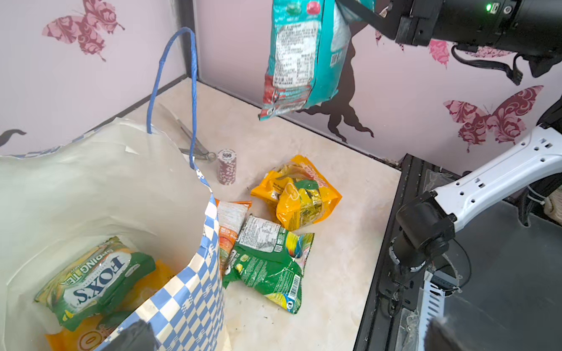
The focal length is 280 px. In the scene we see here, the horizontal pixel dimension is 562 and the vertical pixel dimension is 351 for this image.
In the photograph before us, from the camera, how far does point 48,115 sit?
2.086 feet

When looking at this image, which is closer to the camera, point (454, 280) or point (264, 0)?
point (454, 280)

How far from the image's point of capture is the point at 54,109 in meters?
0.640

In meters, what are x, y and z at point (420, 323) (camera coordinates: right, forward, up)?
(0.242, 0.484, -0.241)

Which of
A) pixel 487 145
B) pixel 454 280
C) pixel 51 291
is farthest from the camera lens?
pixel 487 145

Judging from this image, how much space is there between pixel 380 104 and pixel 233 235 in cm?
50.5

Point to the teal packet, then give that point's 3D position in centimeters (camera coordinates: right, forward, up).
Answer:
(296, 46), at (1.7, 29.6, 12.6)

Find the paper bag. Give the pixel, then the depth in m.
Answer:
(179, 320), 0.226 m

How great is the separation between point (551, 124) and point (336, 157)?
0.422 meters

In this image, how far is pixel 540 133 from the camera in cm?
42.5

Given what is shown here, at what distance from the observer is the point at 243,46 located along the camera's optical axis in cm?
83.8

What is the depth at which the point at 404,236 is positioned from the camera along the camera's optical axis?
1.715ft

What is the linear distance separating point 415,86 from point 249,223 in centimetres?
50.6

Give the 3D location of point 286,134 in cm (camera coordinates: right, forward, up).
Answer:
(1.5, 78.5, 10.6)

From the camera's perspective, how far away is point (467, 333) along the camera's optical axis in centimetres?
48.7

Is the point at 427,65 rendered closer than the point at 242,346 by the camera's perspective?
No

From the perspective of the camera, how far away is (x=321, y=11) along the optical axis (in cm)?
28.6

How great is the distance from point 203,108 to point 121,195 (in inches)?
17.85

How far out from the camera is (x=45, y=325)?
1.255 ft
